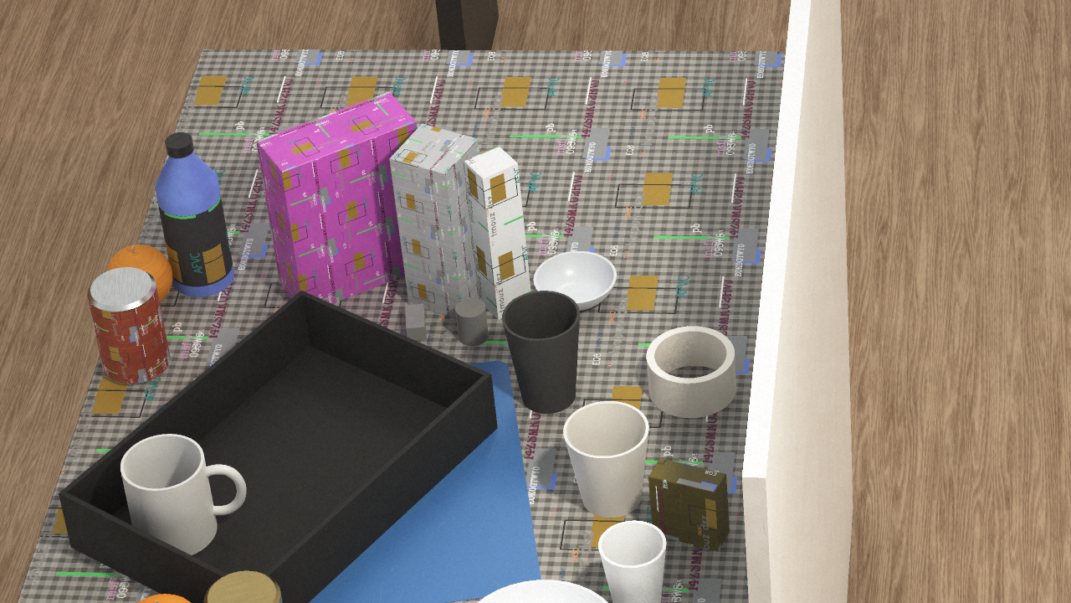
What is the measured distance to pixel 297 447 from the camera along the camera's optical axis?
3481 millimetres

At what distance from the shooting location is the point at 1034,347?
467.1 cm

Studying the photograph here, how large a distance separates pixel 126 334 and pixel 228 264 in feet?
0.648

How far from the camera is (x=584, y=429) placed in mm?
3368

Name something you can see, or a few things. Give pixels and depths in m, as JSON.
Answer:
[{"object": "can", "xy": [129, 325], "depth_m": 3.530}, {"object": "block", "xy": [416, 322], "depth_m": 3.604}]

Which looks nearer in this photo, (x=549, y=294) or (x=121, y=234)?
(x=549, y=294)

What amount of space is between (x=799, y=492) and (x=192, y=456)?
61.7cm

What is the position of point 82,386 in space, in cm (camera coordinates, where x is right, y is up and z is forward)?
(-65.2, -12.2, 477.0)

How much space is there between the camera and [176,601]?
3214 mm

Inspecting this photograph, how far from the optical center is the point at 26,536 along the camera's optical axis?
453.3 cm

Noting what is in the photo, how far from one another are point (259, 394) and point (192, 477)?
255mm

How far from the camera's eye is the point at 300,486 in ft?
11.266

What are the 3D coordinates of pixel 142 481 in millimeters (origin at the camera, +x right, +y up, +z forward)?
(-401, -183, 3388)

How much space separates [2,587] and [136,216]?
80.8 centimetres

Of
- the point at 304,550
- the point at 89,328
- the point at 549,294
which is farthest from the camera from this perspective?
the point at 89,328

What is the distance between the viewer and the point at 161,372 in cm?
359.1

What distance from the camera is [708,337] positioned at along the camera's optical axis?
3.506 metres

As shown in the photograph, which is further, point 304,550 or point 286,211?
point 286,211
